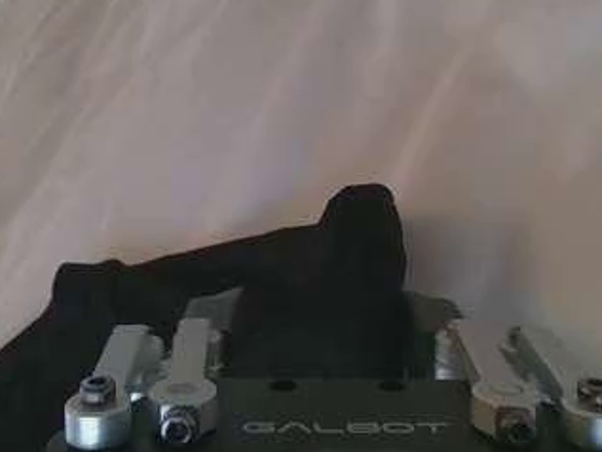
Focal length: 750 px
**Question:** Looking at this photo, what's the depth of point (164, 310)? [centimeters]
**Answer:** 27.7 cm or so.

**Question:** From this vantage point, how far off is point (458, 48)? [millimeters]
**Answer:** 288 mm, roughly.

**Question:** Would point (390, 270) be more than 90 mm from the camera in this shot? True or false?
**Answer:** True.

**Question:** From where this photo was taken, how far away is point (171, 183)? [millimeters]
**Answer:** Close to 343 mm.

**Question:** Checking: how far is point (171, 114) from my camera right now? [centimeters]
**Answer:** About 38.5 cm.

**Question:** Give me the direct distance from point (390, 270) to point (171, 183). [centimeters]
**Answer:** ~15.8 cm

